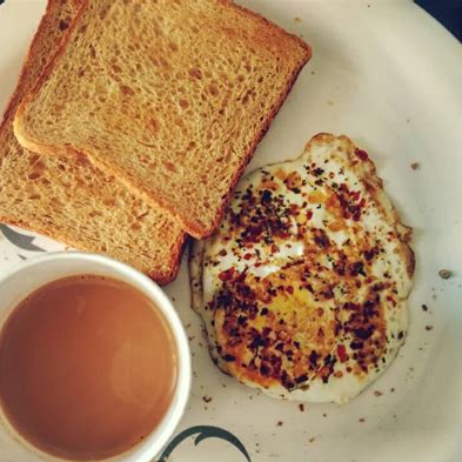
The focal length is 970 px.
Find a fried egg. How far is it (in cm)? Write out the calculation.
Pixel: (307, 278)
Edges: (283, 397), (333, 136)
Size in pixels = sqrt((333 - 283)^2 + (397 - 136)^2) = 266 px
True size: about 11.0 cm
Depth = focal length * true size / size in pixels = 970 * 11.0 / 266 = 40.1 cm
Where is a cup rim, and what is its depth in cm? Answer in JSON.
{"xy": [174, 404], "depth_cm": 34.9}
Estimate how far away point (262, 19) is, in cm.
39.5
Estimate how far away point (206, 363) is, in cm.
39.9
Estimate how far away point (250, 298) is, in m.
0.396
